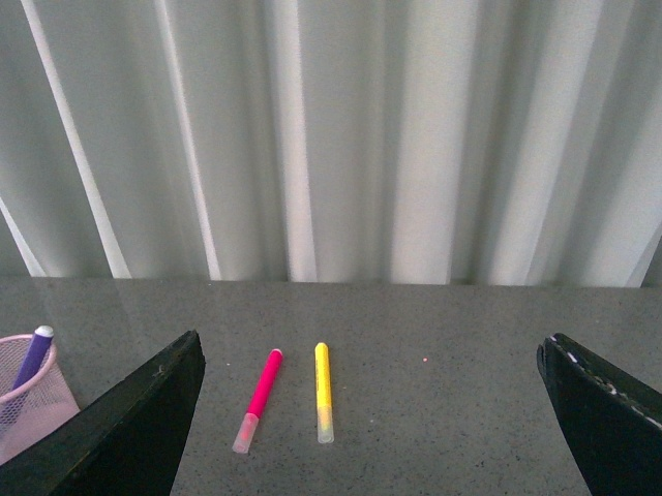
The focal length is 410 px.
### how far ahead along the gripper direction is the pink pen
209mm

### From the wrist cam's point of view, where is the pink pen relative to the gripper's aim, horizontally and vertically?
89mm left, 287mm down

